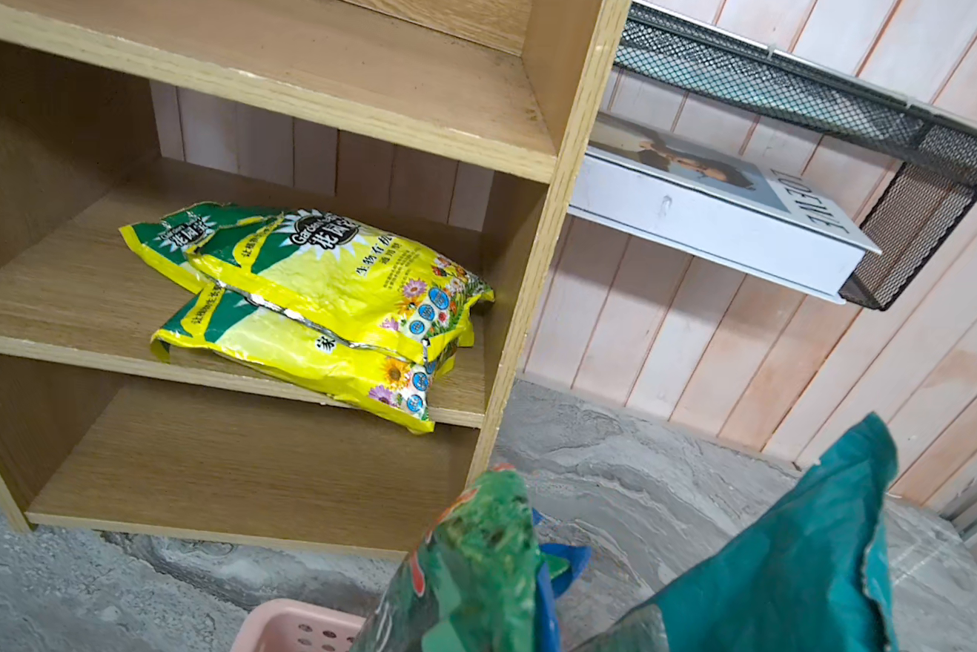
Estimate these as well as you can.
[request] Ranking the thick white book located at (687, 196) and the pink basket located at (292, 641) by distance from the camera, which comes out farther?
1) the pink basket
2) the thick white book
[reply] 2
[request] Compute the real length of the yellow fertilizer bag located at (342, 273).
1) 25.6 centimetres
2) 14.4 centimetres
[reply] 2
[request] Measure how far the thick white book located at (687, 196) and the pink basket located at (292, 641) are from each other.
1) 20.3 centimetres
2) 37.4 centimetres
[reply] 2
